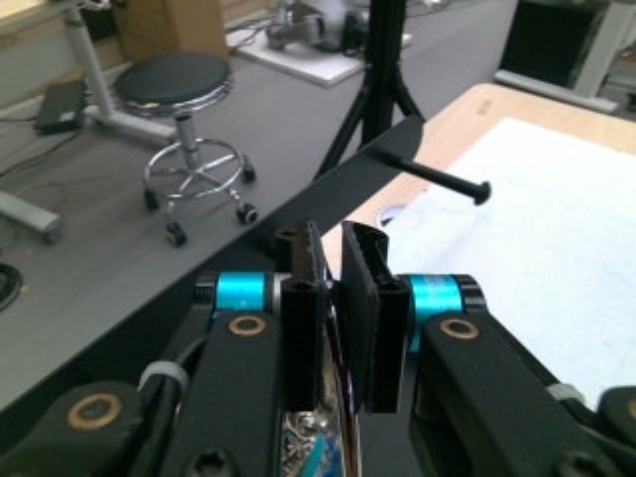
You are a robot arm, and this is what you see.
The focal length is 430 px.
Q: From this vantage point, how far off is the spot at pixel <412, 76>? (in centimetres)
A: 213.5
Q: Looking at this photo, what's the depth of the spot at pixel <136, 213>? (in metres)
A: 1.406
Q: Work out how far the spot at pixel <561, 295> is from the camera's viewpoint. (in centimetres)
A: 35.7
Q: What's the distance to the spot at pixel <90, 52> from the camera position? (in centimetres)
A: 155.8
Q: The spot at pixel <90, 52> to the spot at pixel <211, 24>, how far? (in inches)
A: 26.0
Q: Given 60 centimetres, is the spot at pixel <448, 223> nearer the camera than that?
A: Yes
